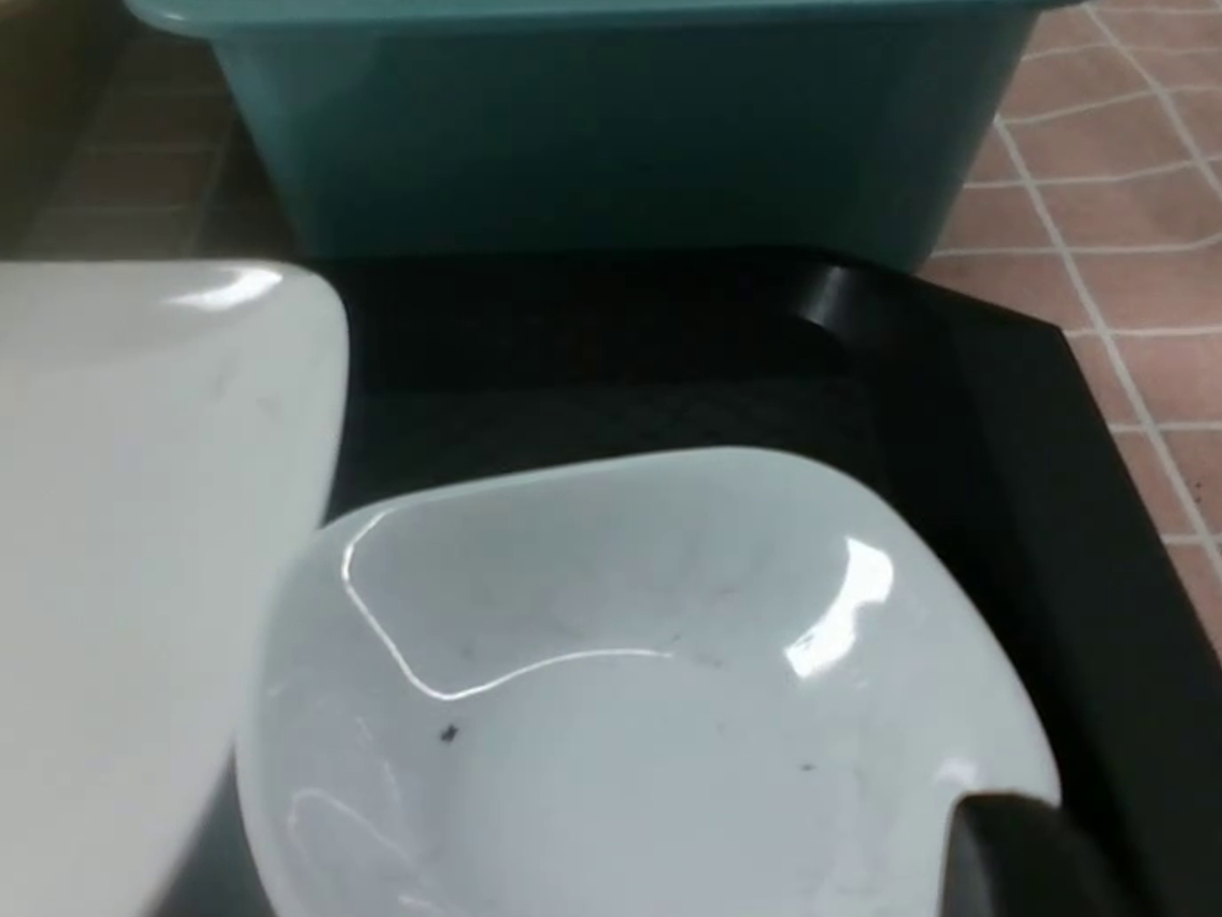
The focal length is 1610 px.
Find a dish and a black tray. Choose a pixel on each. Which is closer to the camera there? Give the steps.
Dish: at (638, 709), depth ~ 31.0 cm
Black tray: at (535, 363), depth ~ 40.4 cm
Compare the depths: 31.0 < 40.4
Closer: dish
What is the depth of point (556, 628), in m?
0.321
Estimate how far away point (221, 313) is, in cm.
39.1
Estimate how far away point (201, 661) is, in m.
0.320
